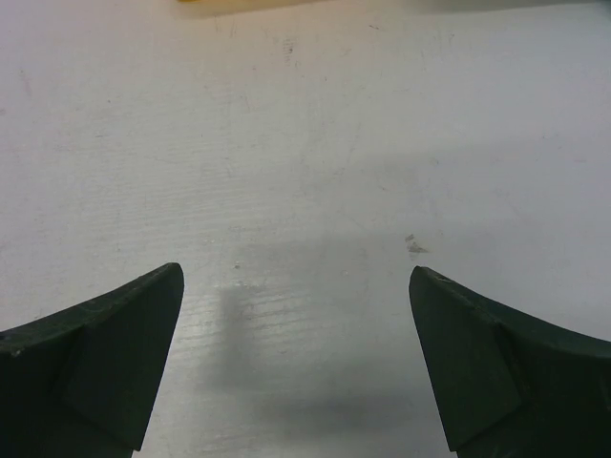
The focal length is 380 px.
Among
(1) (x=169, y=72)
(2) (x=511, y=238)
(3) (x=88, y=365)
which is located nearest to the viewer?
(3) (x=88, y=365)

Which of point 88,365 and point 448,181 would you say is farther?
point 448,181

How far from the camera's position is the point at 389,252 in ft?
0.610

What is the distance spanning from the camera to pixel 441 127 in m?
0.206

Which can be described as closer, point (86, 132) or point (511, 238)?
point (511, 238)

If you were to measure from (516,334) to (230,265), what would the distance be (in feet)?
0.448

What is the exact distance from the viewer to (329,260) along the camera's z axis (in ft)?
0.611

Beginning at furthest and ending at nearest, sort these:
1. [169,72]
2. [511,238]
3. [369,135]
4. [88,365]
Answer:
[169,72] > [369,135] > [511,238] > [88,365]

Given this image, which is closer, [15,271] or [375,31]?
[15,271]

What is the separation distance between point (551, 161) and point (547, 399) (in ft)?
0.551

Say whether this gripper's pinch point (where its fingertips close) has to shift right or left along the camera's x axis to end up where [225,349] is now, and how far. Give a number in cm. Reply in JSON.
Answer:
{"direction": "left", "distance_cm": 3.4}

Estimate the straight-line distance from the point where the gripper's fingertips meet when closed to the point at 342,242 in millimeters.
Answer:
47

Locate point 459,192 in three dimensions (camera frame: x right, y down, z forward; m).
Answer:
(0.081, -0.018, 0.194)

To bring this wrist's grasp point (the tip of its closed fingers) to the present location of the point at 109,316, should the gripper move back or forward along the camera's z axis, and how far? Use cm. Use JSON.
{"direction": "back", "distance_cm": 5.7}

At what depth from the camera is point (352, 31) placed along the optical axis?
22.9 centimetres

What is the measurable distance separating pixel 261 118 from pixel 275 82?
26mm

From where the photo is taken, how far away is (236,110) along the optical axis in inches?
8.51

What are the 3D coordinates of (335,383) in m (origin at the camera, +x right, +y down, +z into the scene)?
(0.014, 0.070, 0.169)

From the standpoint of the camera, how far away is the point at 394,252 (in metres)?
0.186

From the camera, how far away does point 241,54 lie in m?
0.228

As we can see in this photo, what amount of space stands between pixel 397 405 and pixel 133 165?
0.601 ft

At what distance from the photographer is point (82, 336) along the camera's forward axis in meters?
0.081

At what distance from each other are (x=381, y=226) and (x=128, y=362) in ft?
0.425

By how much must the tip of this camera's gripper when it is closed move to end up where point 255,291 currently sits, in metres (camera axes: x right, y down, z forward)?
(-0.021, 0.012, 0.034)

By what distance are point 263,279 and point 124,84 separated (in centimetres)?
14.9

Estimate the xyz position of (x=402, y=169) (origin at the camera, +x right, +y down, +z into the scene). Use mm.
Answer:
(52, -31, 199)

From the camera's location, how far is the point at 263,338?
6.96 inches
